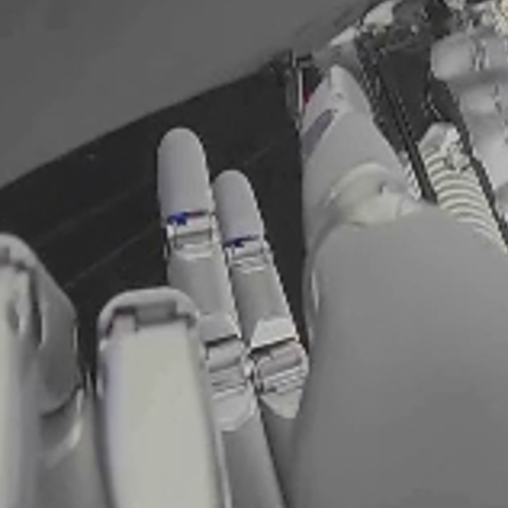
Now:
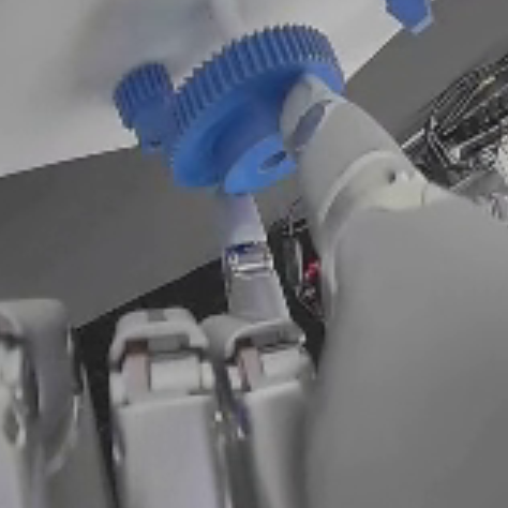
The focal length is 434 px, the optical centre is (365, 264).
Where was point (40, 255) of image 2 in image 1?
[66, 28]
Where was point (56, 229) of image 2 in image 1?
out of view
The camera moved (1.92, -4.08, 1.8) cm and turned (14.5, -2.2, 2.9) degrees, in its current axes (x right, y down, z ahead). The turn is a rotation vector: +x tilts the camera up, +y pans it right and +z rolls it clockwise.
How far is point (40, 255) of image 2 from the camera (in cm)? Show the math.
In image 1: (66, 28)
Lens distortion: too large to triangulate
Depth ≈ 20.5 cm
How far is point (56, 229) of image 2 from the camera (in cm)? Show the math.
In image 1: out of view, so can't triangulate
Depth ≈ 19.5 cm
